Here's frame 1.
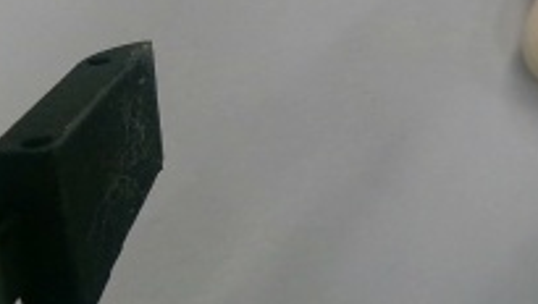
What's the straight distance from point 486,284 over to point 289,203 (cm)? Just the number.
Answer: 6.7
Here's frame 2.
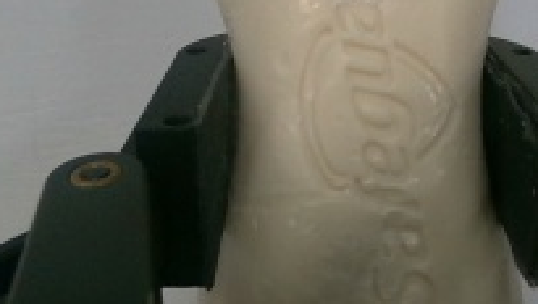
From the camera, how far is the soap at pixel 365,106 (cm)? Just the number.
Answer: 7.4
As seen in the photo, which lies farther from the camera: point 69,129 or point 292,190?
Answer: point 69,129
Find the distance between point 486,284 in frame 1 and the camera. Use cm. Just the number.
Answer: 17.8
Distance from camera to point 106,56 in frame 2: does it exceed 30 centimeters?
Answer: No.
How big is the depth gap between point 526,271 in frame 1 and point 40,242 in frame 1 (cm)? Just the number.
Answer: 9.9
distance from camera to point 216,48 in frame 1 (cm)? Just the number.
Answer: 20.8
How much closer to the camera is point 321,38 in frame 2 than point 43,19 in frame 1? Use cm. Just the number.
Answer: 14.2
